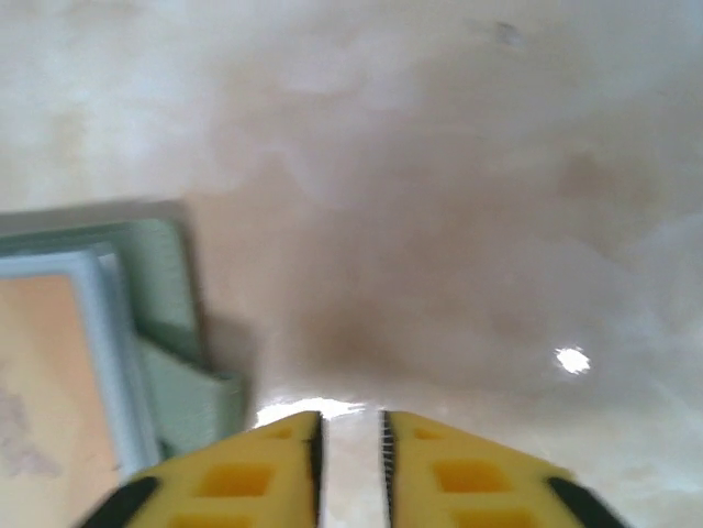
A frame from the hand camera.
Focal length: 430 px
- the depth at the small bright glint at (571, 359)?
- 10.1cm, roughly.
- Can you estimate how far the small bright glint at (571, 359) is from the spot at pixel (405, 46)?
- Roughly 8.0cm in a straight line.
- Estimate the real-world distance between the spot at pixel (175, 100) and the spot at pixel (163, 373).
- It comes to 6.5cm.
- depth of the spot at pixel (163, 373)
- Maybe 10.4cm.
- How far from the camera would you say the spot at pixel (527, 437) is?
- The spot at pixel (527, 437) sits about 10.6cm away.
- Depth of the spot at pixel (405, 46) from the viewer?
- Maybe 9.2cm.
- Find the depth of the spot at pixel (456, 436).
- I'd estimate 7.6cm.
